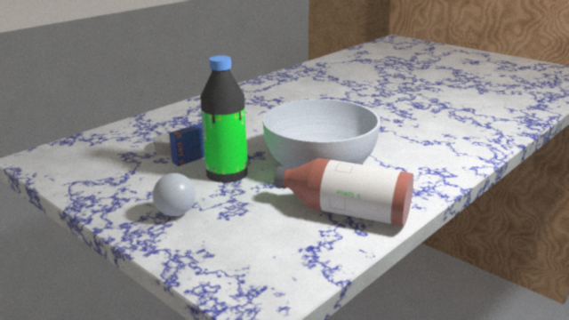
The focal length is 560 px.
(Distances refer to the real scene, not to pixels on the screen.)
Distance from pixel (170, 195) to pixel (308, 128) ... 31 centimetres
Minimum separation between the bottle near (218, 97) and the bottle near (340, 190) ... 8 centimetres
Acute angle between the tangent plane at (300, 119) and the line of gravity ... 15°
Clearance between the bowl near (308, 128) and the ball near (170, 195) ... 14 centimetres
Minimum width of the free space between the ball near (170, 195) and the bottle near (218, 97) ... 7 centimetres
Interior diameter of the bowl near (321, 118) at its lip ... 17 centimetres
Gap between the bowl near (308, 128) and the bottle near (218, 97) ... 3 centimetres
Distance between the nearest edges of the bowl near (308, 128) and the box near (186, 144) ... 9 centimetres
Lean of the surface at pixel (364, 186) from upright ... 41°
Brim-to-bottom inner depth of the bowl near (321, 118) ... 7 centimetres
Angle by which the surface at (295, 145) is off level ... 88°
